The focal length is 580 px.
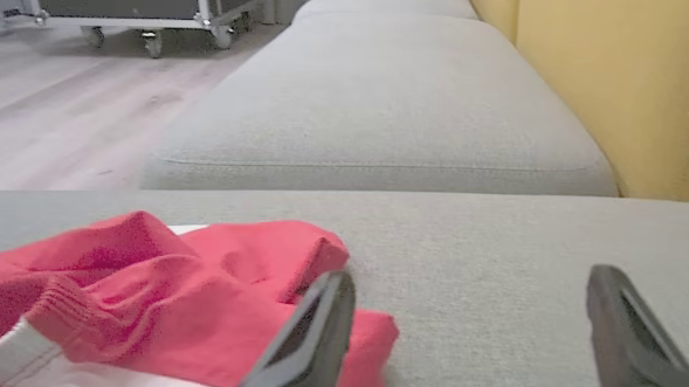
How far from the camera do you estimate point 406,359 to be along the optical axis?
0.877 ft

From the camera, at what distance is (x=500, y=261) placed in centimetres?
34.9

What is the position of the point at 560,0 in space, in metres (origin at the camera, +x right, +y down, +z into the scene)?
(0.405, -0.366, 1.057)

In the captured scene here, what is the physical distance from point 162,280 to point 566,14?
0.97 m

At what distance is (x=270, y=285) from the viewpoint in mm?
280

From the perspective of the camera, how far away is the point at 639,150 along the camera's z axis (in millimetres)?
631

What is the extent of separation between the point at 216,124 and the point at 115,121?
1.35m

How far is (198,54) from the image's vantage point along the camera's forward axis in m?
2.85

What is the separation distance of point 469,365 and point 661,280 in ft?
0.50

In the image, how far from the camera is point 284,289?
0.912 feet

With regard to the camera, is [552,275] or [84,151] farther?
[84,151]

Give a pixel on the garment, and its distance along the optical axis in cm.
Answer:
[66, 336], 20.5 cm

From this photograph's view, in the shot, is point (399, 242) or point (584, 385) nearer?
point (584, 385)

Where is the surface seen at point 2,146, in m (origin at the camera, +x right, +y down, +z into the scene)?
(-0.906, -0.120, 1.762)

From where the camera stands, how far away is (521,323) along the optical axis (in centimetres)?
28.9

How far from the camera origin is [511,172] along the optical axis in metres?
0.62

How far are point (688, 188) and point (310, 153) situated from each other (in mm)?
417

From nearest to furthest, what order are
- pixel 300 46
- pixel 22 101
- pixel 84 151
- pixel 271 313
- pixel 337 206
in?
pixel 271 313 → pixel 337 206 → pixel 300 46 → pixel 84 151 → pixel 22 101
